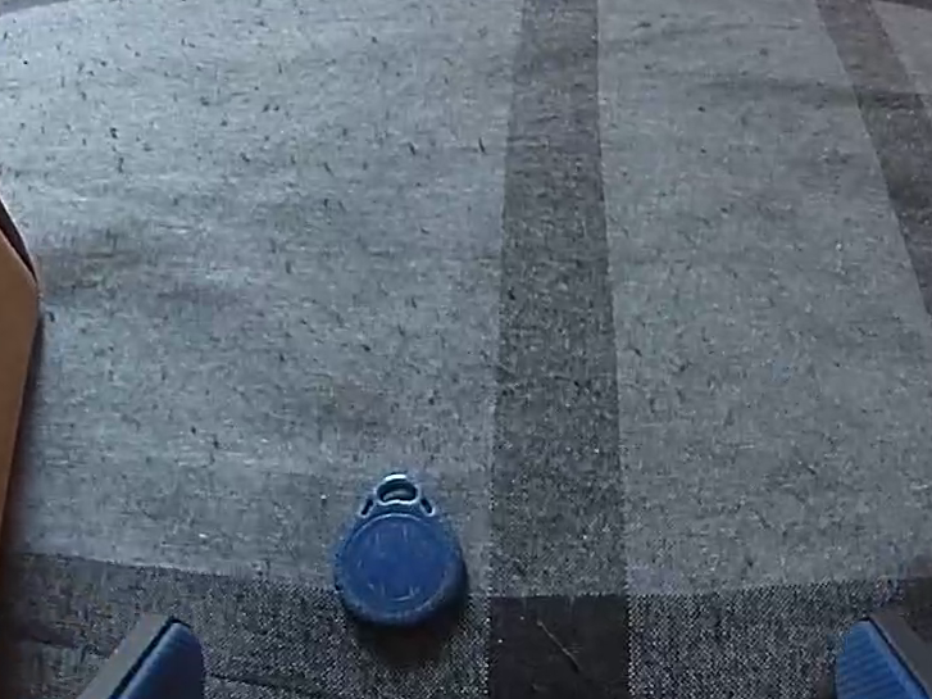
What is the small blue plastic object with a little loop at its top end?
It is a key fob or key tag.
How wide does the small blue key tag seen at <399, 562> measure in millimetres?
27 mm
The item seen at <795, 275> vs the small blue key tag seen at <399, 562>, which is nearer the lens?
the small blue key tag
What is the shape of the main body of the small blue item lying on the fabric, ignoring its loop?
Round, like a disc
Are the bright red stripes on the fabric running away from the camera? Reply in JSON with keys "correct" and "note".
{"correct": false, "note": "The stripes running away from the camera are dark grey, not bright red."}
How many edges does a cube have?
Twelve
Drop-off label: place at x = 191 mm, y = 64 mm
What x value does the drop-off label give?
The drop-off label gives an x value of 191 mm.
